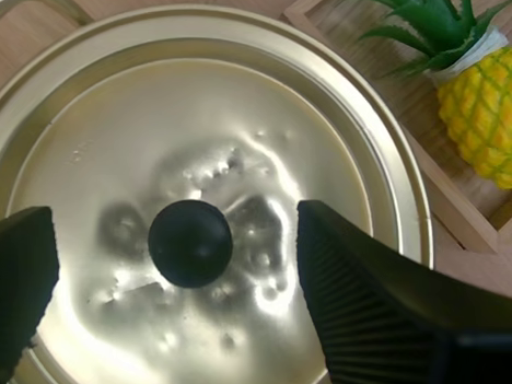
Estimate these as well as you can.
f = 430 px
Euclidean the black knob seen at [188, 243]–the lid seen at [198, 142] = 0.04 meters
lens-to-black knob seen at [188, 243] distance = 0.12 meters
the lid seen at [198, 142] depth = 0.15 meters
